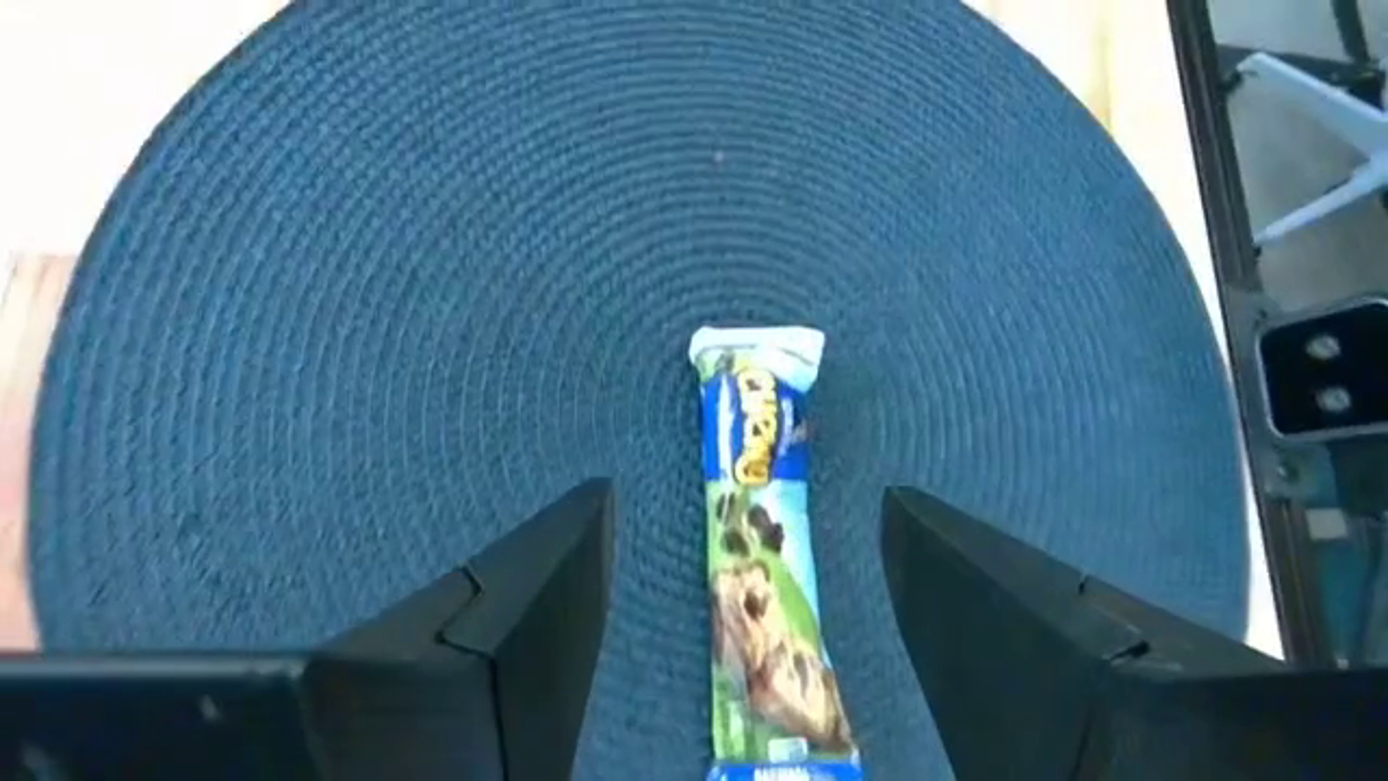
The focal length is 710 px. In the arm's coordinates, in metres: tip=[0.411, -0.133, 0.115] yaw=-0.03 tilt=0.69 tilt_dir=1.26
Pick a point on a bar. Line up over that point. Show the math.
Bar: pixel (764, 569)
Going straight down, the gripper lands at: (659, 566)
Offset right in the image ≈ 0.026 m
Offset up in the image ≈ -0.002 m
Image right, in the arm's axes = (cos(yaw), sin(yaw)) = (cos(-0.03), sin(-0.03)) = (1.000, -0.030)
Image up, in the arm's axes = (-sin(yaw), cos(yaw)) = (0.030, 1.000)
Move = offset right × image right + offset up × image up = 0.026 × (1.000, -0.030) + (-0.002) × (0.030, 1.000) = (0.026, -0.003) m
Goal = tip + move = (0.411, -0.133) + (0.026, -0.003) = (0.437, -0.136) m
Length of the move = √(0.026² + (-0.003)²) = 0.026 m
Lined up before moving (within 0.02 m)? 0.026 ≥ 0.02, so no
